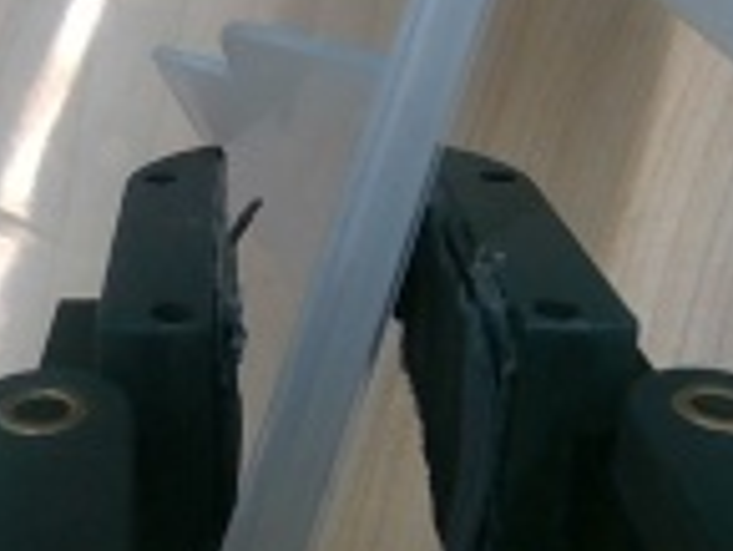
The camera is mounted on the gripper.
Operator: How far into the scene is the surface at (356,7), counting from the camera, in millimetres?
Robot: I'd say 184 millimetres.
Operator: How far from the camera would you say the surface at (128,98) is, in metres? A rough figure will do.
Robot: I'd estimate 0.18 metres.
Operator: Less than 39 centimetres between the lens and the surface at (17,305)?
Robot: Yes
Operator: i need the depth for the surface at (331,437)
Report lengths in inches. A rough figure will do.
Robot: 3 inches.
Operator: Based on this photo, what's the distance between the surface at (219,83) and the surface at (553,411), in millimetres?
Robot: It comes to 116 millimetres.
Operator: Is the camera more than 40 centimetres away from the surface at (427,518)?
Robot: No
